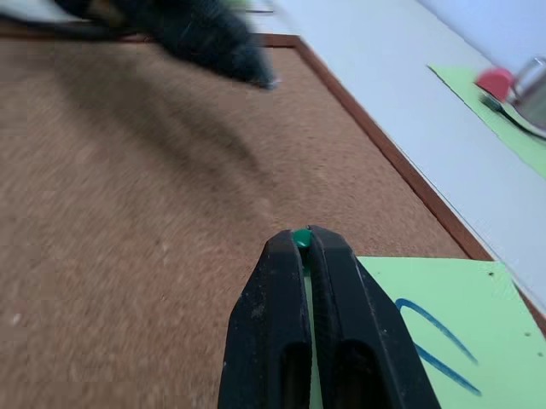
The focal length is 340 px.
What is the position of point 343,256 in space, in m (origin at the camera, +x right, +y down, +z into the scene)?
(0.017, 0.011, 0.078)

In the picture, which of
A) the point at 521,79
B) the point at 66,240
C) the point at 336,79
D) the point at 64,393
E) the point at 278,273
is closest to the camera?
the point at 278,273

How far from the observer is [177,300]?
0.139 metres

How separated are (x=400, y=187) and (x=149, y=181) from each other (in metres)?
0.170

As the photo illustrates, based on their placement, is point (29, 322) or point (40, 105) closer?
point (29, 322)

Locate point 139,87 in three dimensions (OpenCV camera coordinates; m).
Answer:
(-0.081, -0.073, 0.207)

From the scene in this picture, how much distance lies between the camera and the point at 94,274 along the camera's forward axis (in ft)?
0.437

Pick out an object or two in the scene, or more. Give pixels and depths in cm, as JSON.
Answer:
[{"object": "tiny green plastic-headed pushpin", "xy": [300, 237], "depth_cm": 9.2}]

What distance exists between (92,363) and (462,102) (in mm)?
429

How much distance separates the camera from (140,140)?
7.18 inches

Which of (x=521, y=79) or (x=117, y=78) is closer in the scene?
(x=117, y=78)

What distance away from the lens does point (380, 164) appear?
24.9 centimetres

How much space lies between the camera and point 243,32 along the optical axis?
130 mm

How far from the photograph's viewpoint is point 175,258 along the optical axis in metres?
0.149

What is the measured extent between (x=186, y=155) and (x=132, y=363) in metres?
0.108

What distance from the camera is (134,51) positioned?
226mm

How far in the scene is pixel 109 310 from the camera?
0.128m

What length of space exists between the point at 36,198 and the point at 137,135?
6.1 cm
